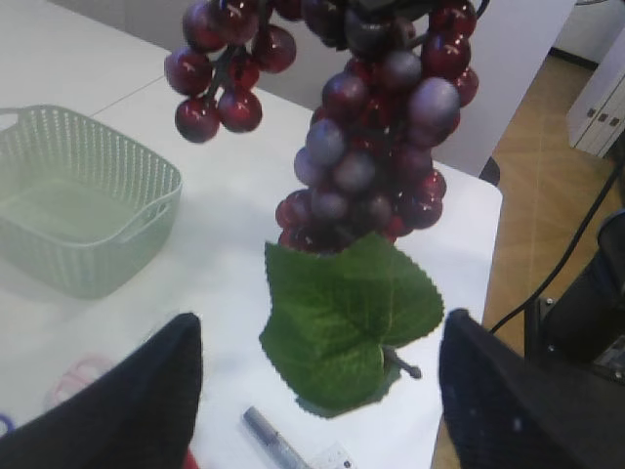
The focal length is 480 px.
Lining the jaws up with the blue scissors at [5, 424] requires a translation of 24.1 cm to the left and 20.9 cm down.
Judging by eye, the blue scissors at [5, 424] are 37.3 cm from the camera.
